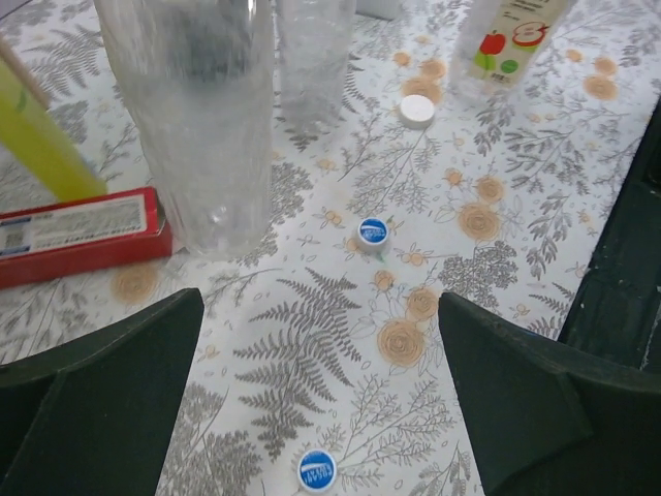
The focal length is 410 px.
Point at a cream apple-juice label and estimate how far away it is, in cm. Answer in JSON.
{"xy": [522, 25], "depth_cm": 37.4}
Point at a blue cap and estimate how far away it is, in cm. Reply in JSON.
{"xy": [317, 469], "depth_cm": 28.8}
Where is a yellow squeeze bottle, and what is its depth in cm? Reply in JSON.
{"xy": [31, 134], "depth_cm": 28.8}
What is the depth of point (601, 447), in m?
0.065
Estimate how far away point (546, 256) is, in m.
0.384
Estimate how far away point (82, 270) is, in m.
0.351
